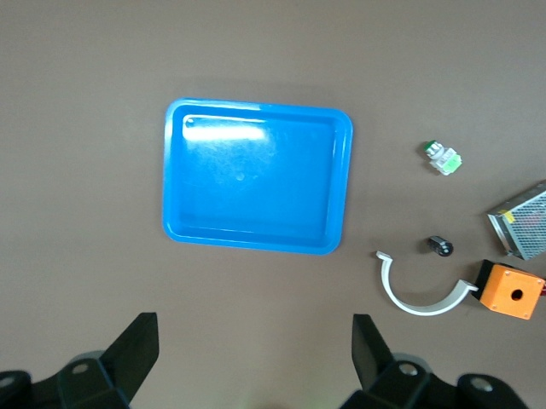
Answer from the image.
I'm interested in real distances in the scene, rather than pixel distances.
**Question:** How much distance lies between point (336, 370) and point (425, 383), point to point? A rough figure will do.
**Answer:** 65 centimeters

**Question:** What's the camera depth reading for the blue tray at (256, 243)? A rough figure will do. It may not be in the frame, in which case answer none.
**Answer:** 62 centimeters

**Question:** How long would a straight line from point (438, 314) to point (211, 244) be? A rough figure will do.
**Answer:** 47 centimeters

